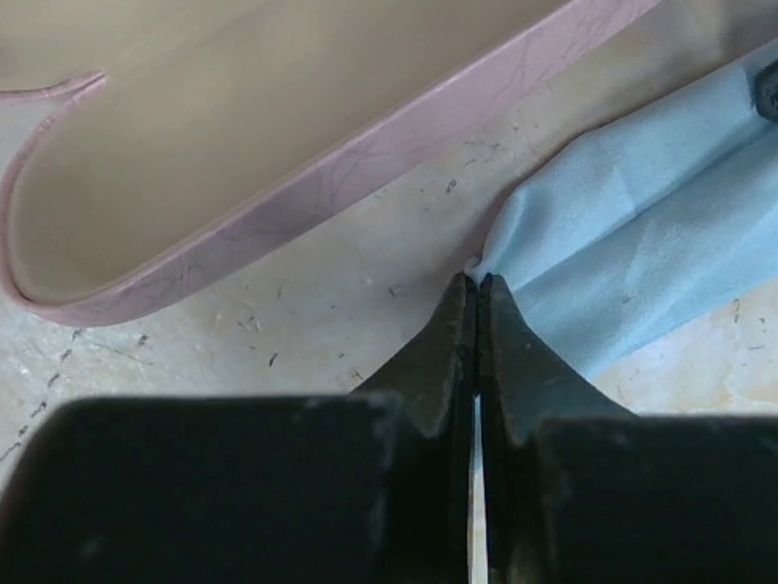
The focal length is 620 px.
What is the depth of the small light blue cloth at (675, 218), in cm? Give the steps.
True span ≈ 5.7 cm
Edge pixels: (623, 119), (720, 304)
Span in pixels = √((720 − 623)² + (304 − 119)²) = 209 px
Depth = focal length × true span / span in pixels = 620 × 5.7 / 209 = 16.9 cm
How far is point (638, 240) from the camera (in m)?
0.155
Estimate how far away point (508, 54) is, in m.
0.097
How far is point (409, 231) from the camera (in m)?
0.149
